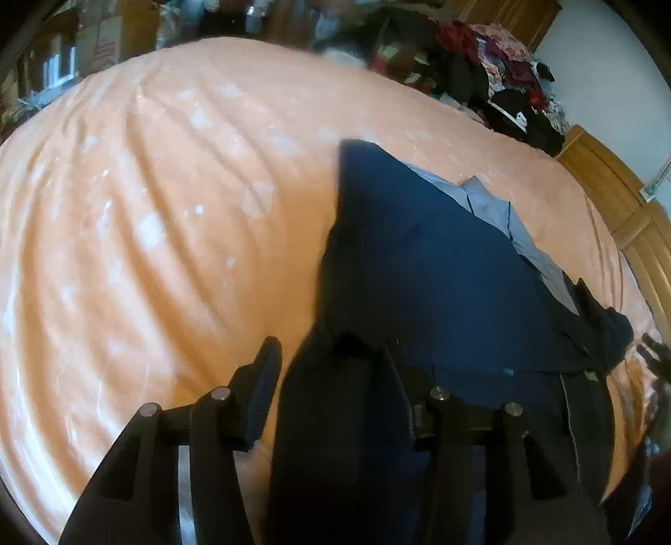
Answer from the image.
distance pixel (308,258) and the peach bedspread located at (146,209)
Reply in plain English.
Straight line: 4.3 inches.

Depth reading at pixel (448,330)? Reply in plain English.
The depth is 6.1 inches.

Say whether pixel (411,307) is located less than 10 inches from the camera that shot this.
yes

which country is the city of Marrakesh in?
Marrakesh is in Morocco.

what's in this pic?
A dark navy and black garment lies on a bed with a shiny peach cover, with two black gripper fingers in the foreground and a pile of clothes behind.

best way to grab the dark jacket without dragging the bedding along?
Pinch a raised fold, lift straight up

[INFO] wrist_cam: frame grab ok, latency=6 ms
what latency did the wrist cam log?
6 ms

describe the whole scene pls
A wide-angle view looks over a bed with a shiny peach cover and a dark garment with a grey part laid on it. Black gripper fingers reach in from the bottom of the frame. Behind the bed are a heap of mixed clothes, cardboard boxes on the left and a wooden headboard on the right.

